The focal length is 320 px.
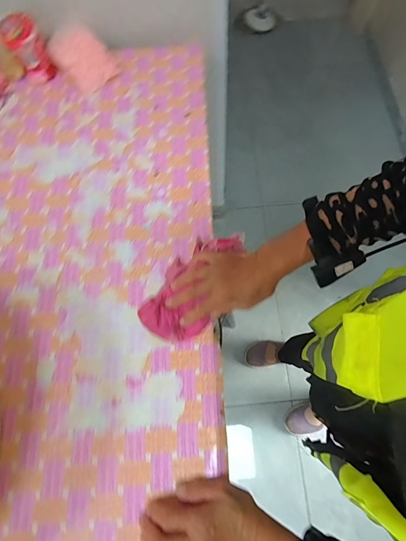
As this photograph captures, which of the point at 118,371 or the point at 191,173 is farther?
the point at 191,173

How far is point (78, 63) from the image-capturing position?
64.5cm

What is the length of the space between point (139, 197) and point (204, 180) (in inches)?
4.63

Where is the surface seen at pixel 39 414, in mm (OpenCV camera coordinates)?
(-223, 197, 457)

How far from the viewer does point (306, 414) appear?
1.10 metres

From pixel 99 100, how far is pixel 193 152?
23.9cm

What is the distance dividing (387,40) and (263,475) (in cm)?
206.4

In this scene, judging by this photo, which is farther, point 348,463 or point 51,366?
point 51,366

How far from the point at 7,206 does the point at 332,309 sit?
56.3 centimetres

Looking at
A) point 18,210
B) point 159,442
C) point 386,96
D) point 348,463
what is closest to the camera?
point 348,463

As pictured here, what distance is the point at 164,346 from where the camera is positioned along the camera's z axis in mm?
472

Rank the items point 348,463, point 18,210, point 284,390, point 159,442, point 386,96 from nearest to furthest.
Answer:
point 348,463 < point 159,442 < point 18,210 < point 284,390 < point 386,96

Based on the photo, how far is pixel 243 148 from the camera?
1.50 meters

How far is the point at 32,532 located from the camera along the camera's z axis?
411mm

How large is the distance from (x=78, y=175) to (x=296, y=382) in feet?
3.27

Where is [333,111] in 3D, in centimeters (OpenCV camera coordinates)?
(66.1, -80.8, 159.7)

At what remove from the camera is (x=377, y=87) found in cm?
158.4

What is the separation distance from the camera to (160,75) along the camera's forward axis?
66.4 cm

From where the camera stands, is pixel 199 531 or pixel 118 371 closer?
pixel 199 531

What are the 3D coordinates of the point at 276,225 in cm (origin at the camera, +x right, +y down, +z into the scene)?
(33.3, -20.1, 144.0)

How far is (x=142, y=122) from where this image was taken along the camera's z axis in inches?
24.69

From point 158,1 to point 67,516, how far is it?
2.981ft

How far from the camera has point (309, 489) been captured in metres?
1.07
